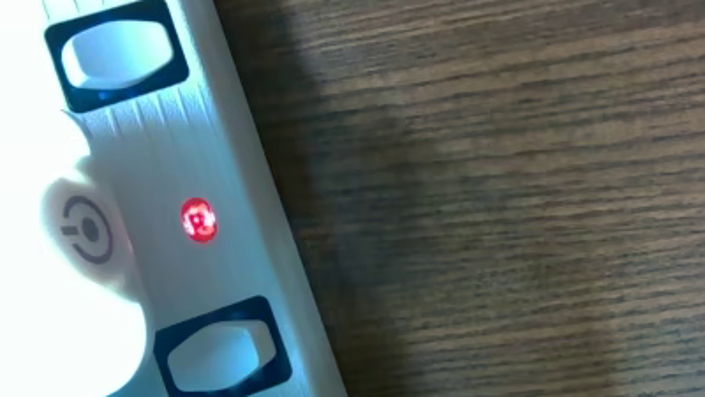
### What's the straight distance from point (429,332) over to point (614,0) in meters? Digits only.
0.069

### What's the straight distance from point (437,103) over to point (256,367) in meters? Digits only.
0.058

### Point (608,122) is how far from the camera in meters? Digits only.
0.102

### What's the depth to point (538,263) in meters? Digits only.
0.105

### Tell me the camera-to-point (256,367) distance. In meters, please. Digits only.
0.096

